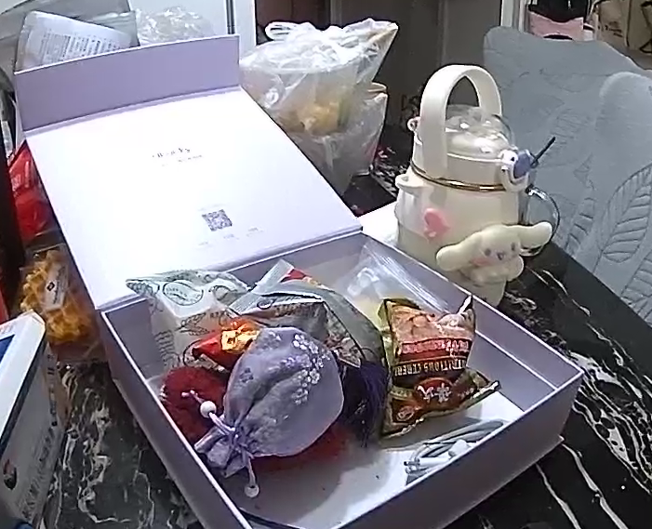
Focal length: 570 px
From the camera, how far is the point at [492, 275] in m?
roughly 0.404 m
So how far away from us is the point at [295, 265] in this picture in m?
roughly 0.439 m
What is the distance between the camera and the point at [352, 4] in m?
roughly 3.542 m
What's the camera's distance to the point at [419, 457] in m?
roughly 0.319 m
What's the depth to the point at [412, 509] in m?
roughly 0.249 m
